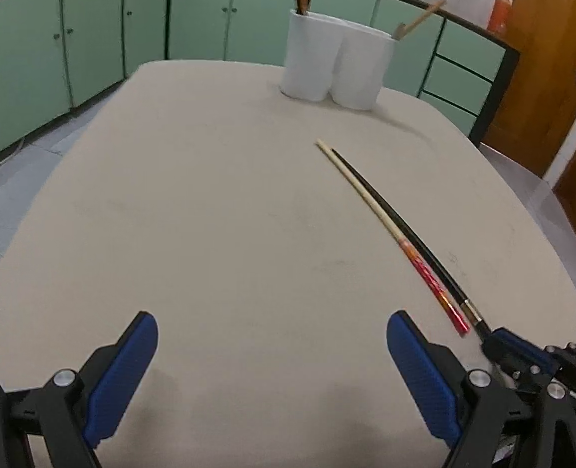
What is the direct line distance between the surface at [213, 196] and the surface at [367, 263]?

Approx. 4.9 inches.

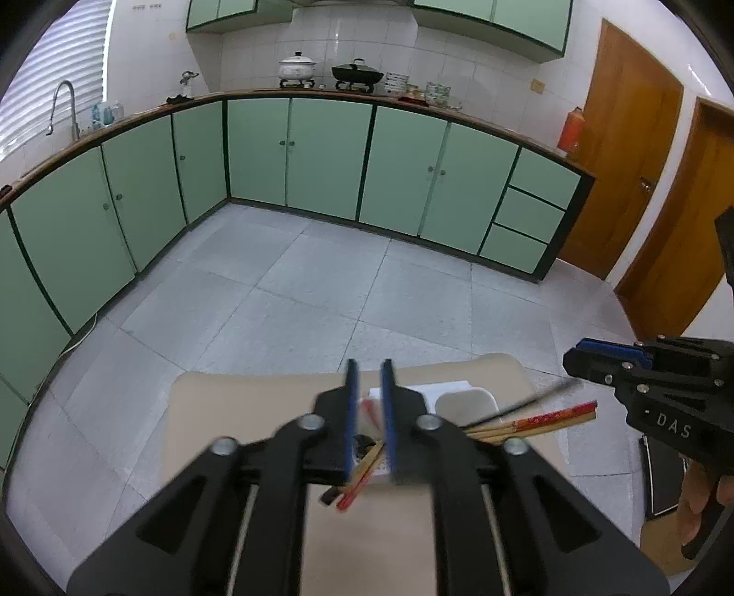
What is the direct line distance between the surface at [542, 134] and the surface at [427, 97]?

Approx. 34.8 inches.

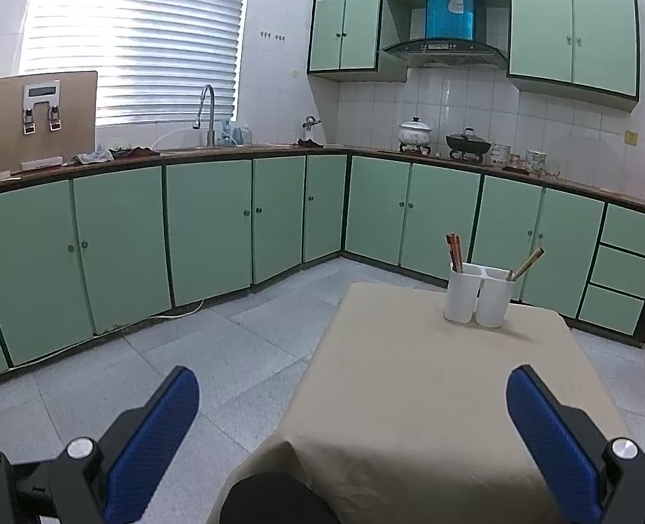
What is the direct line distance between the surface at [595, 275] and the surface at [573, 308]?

Approx. 9.3 inches.

